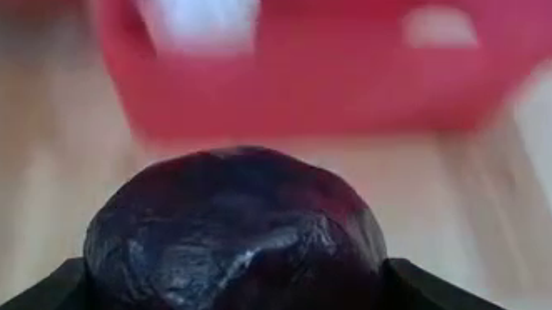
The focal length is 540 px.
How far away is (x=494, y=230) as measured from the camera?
235 mm

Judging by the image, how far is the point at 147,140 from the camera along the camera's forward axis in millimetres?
234

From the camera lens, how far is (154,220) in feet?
0.304

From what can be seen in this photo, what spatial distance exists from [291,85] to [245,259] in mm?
134

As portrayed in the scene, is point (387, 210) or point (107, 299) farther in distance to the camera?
point (387, 210)

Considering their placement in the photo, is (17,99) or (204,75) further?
(17,99)

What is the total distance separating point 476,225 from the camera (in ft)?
0.771

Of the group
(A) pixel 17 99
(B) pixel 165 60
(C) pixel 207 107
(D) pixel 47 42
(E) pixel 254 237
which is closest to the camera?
(E) pixel 254 237

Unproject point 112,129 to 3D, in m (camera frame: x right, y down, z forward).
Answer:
(-0.073, -0.012, 0.236)

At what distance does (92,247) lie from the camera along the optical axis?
0.317 feet

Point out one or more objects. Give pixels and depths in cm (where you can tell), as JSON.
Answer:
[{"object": "red tray", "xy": [517, 12]}, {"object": "dark purple foil-skinned ball", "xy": [235, 304], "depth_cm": 8.4}]

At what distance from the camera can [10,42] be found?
256 mm

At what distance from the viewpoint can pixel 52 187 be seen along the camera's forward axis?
21.3 cm

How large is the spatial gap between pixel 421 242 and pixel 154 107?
0.120 m

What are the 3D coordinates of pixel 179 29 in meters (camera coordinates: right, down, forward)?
(-0.041, -0.052, 0.226)

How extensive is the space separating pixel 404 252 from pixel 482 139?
0.075 meters

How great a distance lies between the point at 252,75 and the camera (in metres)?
0.203

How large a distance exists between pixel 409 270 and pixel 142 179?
0.173ft
